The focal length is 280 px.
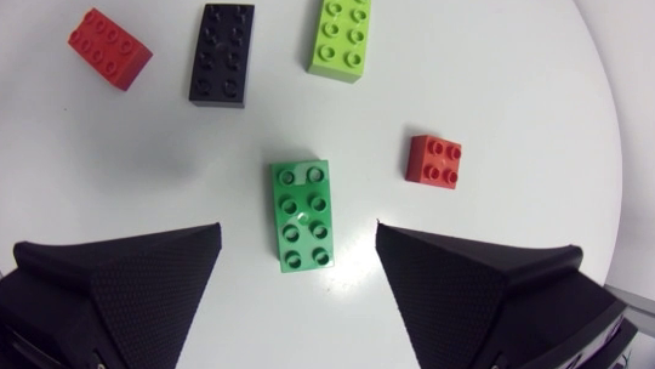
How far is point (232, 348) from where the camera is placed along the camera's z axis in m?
0.170

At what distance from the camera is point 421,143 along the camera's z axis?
0.172 meters

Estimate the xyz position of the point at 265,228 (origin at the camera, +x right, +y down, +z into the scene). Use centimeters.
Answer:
(-3.8, 2.8, 16.7)

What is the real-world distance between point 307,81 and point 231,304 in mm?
155

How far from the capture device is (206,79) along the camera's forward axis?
130mm

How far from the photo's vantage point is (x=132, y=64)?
0.125m

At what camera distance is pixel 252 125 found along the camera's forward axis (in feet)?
0.523

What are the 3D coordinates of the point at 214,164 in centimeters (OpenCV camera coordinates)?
(-6.8, -1.1, 15.6)

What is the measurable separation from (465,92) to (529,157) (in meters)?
0.105

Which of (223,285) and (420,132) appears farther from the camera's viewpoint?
(420,132)

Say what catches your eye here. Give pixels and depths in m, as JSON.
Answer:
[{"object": "small red brick", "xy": [434, 160], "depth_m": 0.170}, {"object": "long green brick", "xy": [303, 213], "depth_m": 0.152}]

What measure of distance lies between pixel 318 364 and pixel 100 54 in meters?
0.271

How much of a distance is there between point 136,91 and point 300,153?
0.116 metres

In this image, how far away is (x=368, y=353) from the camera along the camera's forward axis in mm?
197

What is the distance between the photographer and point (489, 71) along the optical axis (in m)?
0.199

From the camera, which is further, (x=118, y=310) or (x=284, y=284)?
(x=284, y=284)

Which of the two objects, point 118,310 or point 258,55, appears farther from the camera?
point 258,55

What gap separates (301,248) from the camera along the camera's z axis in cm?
15.4
